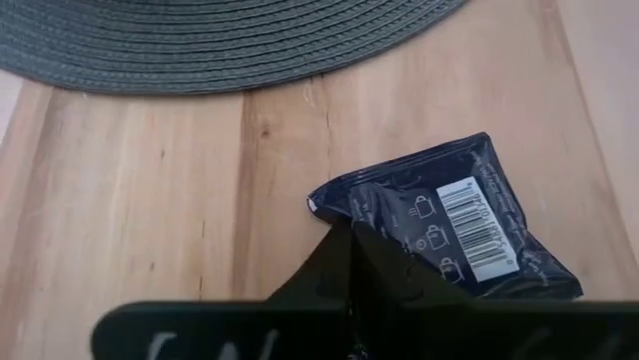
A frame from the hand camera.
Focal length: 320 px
Taking depth into account, pixel (x=571, y=283) and pixel (x=50, y=226) are 16.4 centimetres apart.
The camera is separated from pixel (x=50, y=226) by 10.6 centimetres.
The 3D distance between pixel (x=54, y=199) and pixel (x=288, y=188) comes to 8.0 centimetres.
The scene depth at pixel (x=571, y=283) is 9.2 centimetres.
